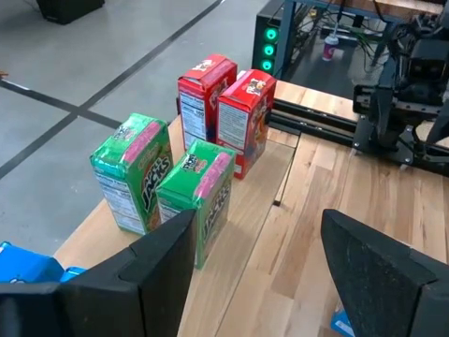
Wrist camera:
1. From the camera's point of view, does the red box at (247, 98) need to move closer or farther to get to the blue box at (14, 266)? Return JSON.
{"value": "closer"}
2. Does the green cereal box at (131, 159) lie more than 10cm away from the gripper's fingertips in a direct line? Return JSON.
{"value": true}
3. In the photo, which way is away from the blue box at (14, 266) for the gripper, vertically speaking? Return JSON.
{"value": "up"}
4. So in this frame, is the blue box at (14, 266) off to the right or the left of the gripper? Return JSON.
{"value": "left"}
